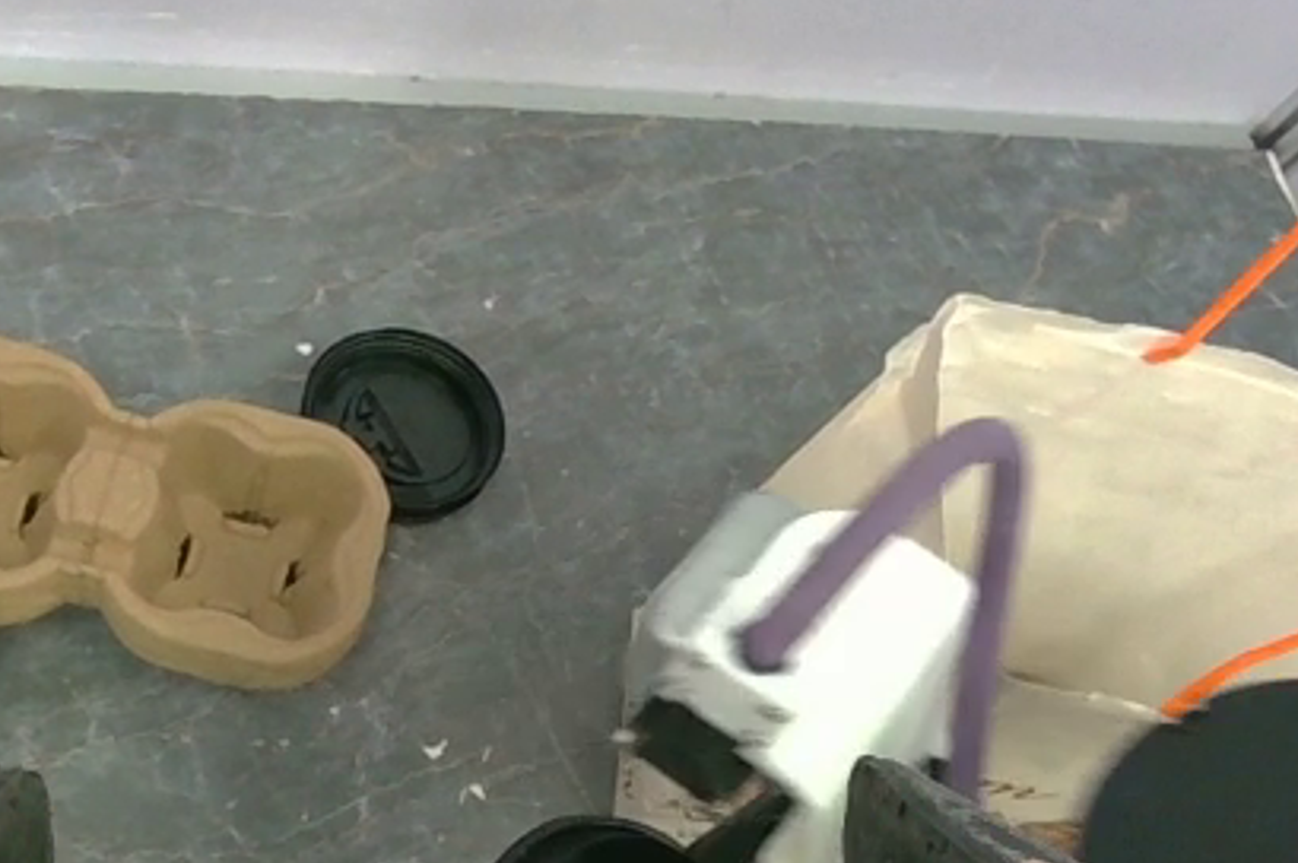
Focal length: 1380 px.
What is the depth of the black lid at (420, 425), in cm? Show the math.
Actual size ≈ 9.3 cm
Endpoints: (347, 339), (479, 494)
Apparent size = √((479 − 347)² + (494 − 339)²) = 204 px
Distance from the camera = focal length × actual size ÷ apparent size = 1380 × 9.3 ÷ 204 = 62.9 cm
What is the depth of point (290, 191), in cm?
68.1
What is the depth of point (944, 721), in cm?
24.5
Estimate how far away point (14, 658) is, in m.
0.566
